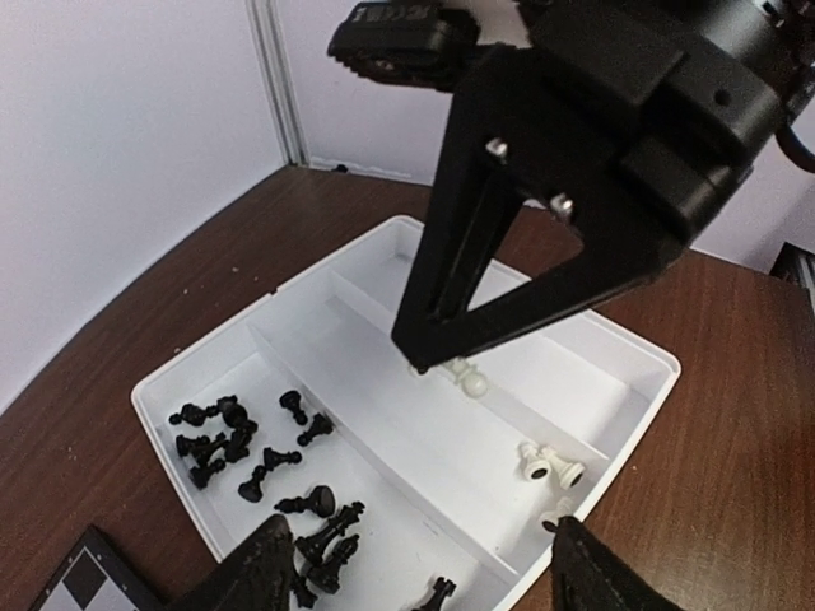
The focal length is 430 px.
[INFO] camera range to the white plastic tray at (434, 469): 9.8 inches
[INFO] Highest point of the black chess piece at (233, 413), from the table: 0.7 inches
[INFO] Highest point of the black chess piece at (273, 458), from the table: 0.7 inches
